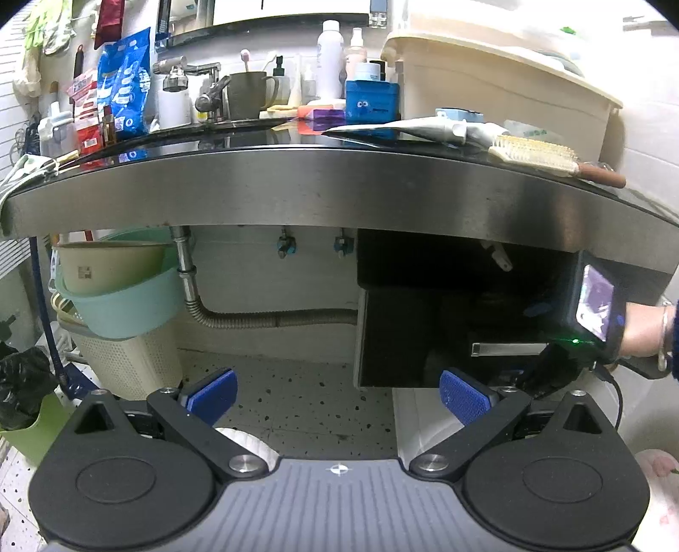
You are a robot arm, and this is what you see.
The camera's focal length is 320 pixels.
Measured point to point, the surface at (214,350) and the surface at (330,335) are 43.6 centimeters apart.
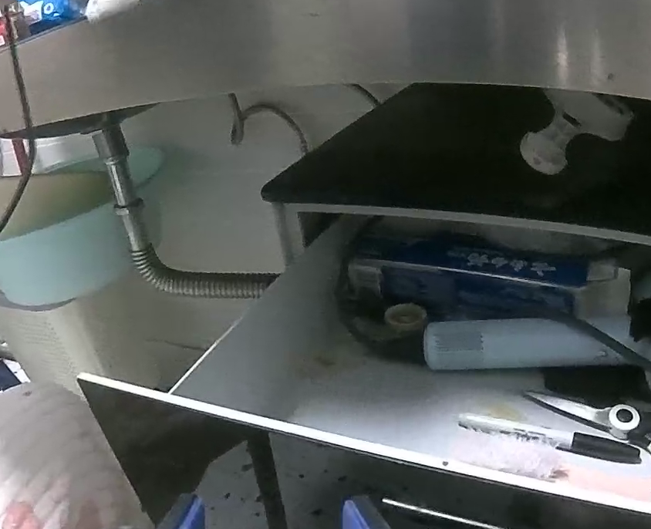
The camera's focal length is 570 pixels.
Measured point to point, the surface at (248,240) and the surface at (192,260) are 15.6 centimeters apart.
